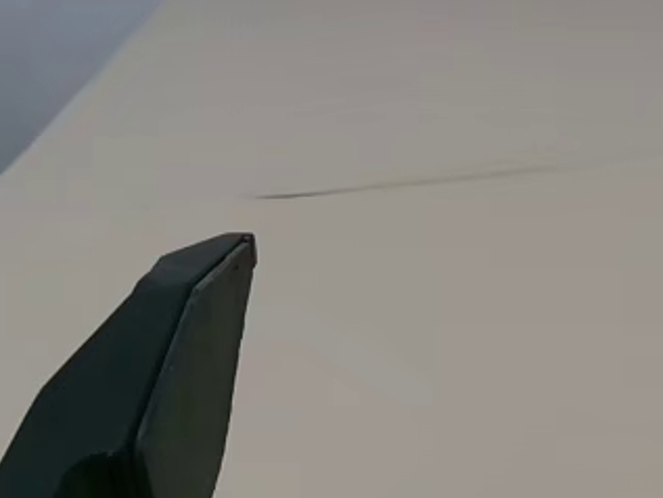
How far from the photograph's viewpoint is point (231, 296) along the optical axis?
0.12 m

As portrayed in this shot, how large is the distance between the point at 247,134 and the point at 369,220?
0.17 meters

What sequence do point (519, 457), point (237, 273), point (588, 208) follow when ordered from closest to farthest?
1. point (237, 273)
2. point (519, 457)
3. point (588, 208)

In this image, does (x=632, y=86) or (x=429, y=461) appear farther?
(x=632, y=86)

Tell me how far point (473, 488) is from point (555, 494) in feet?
0.08

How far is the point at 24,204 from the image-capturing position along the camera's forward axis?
1.756 ft

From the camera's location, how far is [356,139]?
1.714ft

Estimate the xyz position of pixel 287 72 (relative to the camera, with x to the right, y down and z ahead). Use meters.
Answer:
(-0.033, -0.141, 0.666)

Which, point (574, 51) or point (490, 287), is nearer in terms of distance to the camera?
point (490, 287)

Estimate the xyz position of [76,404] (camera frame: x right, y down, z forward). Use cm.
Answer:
(-2.5, 1.6, 8.6)

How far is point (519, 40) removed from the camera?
62.3cm

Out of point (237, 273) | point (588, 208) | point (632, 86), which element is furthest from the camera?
point (632, 86)

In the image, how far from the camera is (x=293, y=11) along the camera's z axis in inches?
32.75

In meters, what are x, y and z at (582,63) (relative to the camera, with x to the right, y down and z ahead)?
(0.175, -0.129, 0.555)

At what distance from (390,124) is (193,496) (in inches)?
17.76

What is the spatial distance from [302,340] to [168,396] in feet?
0.85

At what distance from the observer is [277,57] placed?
2.315 feet

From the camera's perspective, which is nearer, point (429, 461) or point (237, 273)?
point (237, 273)

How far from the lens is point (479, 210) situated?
0.41m

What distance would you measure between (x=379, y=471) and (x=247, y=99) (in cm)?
41.0

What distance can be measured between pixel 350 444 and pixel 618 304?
0.403ft

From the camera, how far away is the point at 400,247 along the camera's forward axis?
0.40m

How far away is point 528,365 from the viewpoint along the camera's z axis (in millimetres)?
303
